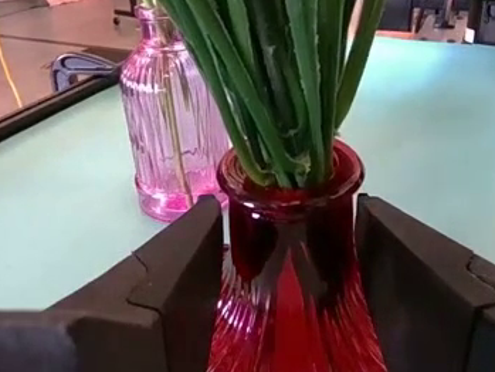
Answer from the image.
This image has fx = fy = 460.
[request] Seen from the camera, is the motion right or left when the hand shifts sideways from where the red vase seen at x=294, y=331 is to where the pink vase seen at x=178, y=135 is? Answer in JSON.
[reply] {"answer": "left"}
[request] On the horizontal interval spanning the centers of the red vase seen at x=294, y=331 and the pink vase seen at x=178, y=135, which end, right or left, is the red vase seen at x=294, y=331 at? Answer in JSON.
[reply] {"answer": "right"}
[request] Is the sign of range_to(the red vase seen at x=294, y=331) minus range_to(the pink vase seen at x=178, y=135) negative or positive? Answer in JSON.
[reply] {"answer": "negative"}
